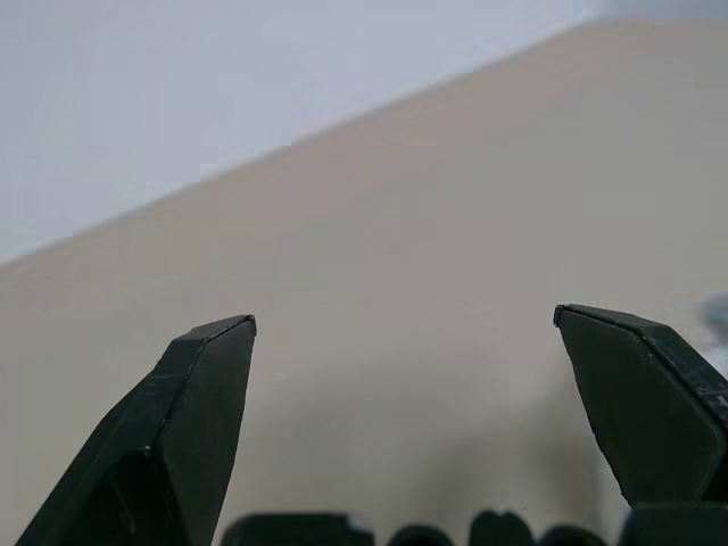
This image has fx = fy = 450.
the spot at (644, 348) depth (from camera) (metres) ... 0.073
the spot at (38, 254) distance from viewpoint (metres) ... 0.446
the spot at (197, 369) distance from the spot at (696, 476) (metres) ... 0.075
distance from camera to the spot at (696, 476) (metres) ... 0.062
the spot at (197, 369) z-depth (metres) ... 0.072
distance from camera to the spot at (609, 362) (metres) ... 0.083
